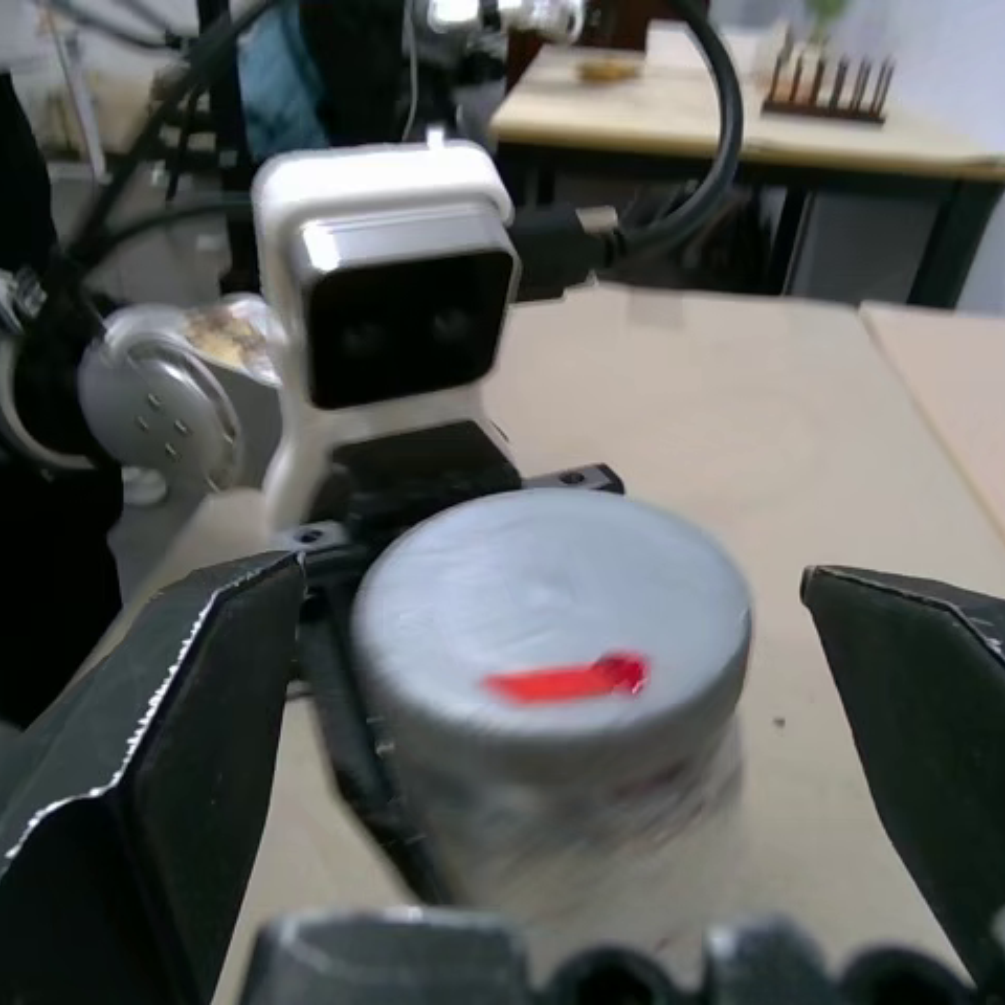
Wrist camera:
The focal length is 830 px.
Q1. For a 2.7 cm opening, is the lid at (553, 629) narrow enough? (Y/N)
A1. N.

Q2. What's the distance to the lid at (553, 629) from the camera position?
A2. 10.2 cm.

